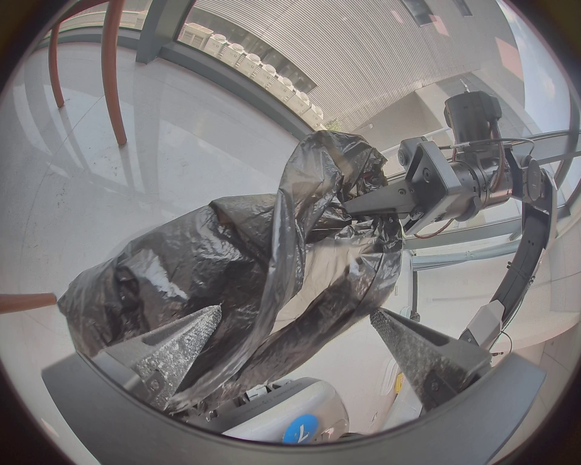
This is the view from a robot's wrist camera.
<question>distance from camera to the surface at column 168, row 217? I need it in inches. Format: JSON</question>
<answer>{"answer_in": 12.6}</answer>
<question>What's the depth to the surface at column 323, row 205? I need it in inches. Format: JSON</question>
<answer>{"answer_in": 4.5}</answer>
<question>Determine whether the surface at column 421, row 291 or the surface at column 270, row 132 is closer to the camera. Format: JSON</question>
<answer>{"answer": "surface at column 270, row 132"}</answer>
<question>Using depth, how far is the surface at column 421, row 291 from the surface at column 220, row 130? I need it in inches. Format: JSON</question>
<answer>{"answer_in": 136.7}</answer>
